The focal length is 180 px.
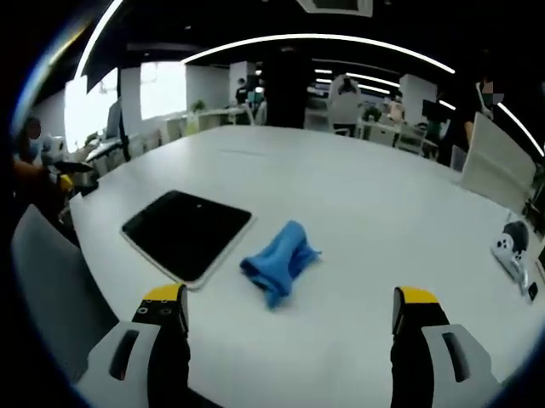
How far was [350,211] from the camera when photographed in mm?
323

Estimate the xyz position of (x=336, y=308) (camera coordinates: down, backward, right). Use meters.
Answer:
(0.109, -0.165, 0.058)

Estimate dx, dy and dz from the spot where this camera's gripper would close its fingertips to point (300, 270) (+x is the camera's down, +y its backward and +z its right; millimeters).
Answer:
(20, -77, 10)

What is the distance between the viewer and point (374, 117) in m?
2.628

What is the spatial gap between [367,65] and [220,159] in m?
5.392

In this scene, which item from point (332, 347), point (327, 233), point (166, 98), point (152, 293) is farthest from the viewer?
point (166, 98)

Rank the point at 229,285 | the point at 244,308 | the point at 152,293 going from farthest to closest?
the point at 229,285
the point at 244,308
the point at 152,293

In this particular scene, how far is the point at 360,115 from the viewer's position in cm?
239.4

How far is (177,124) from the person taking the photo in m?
3.848

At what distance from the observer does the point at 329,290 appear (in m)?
0.186

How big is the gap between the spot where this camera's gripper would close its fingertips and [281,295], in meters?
0.045

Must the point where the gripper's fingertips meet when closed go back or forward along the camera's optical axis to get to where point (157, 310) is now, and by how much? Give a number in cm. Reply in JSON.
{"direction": "back", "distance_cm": 6.3}

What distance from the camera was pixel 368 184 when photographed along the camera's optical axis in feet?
1.404

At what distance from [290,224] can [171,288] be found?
0.590 ft

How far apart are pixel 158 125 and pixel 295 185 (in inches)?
206.30

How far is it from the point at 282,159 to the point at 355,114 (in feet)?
6.952

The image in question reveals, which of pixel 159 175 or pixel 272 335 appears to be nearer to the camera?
pixel 272 335

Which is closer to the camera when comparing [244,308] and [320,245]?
[244,308]

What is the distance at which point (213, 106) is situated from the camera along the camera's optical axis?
5208 millimetres

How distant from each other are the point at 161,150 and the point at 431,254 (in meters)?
1.065

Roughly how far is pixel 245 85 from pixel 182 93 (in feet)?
7.070

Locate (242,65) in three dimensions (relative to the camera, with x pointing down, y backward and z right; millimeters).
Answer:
(-5187, -4922, -1476)

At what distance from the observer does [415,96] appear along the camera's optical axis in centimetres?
267.2

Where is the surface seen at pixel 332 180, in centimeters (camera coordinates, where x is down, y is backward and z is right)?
(-6.8, -43.4, 12.4)

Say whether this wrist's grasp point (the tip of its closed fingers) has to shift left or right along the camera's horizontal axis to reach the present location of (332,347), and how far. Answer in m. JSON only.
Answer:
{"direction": "right", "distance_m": 0.036}

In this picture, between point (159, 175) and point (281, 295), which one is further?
point (159, 175)

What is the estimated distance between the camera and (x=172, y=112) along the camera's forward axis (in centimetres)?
398.8
